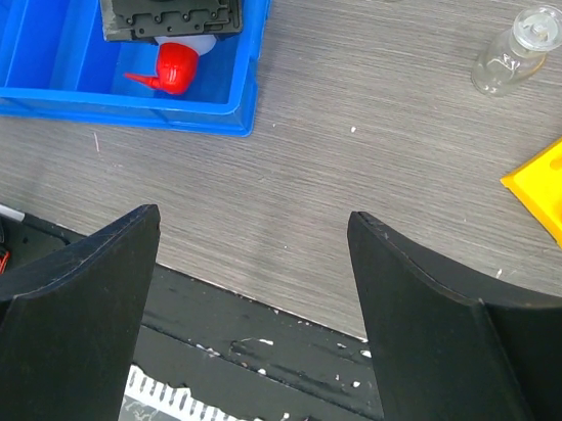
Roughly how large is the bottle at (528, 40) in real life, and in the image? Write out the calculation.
Real span ~ 8.9 cm
Edges: (479, 90), (559, 11)
Span in pixels = sqrt((559 - 479)**2 + (90 - 11)**2) = 112 px
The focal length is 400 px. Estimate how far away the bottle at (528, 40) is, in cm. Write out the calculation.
Depth = focal length * real span / span in pixels = 400 * 8.9 / 112 = 31.8 cm
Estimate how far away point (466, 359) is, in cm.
6.7
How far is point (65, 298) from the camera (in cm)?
8.0
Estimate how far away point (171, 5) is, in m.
0.279
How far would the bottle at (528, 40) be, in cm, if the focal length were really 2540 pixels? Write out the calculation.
Depth = focal length * real span / span in pixels = 2540 * 8.9 / 112 = 201.8 cm
